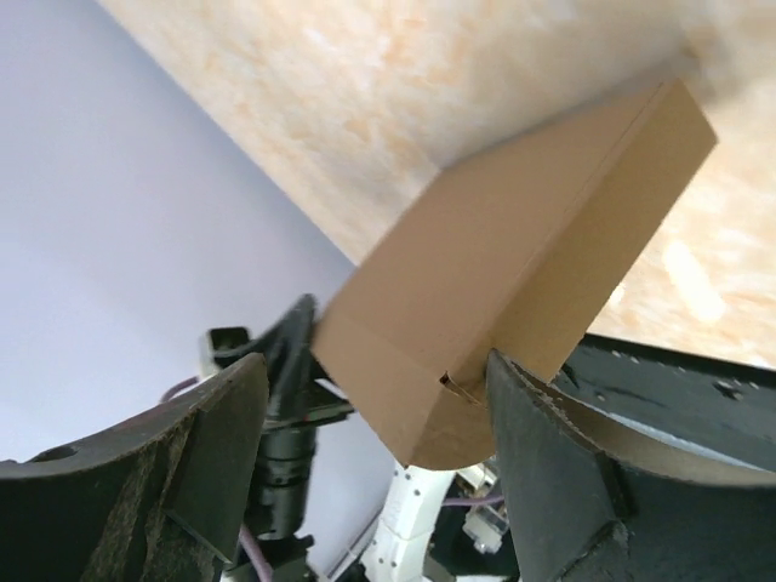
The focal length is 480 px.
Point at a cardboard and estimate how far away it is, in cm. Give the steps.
Location: (511, 254)
Edges: (372, 427), (637, 92)
Span in the image = sqrt((637 - 372)**2 + (427 - 92)**2) = 427 px
Actual span ~ 15.7 cm
Distance from the camera = focal length * actual span / span in the image = 480 * 15.7 / 427 = 17.6 cm
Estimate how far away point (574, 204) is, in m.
0.15
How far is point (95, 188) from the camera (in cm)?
63.0
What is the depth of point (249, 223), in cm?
71.9
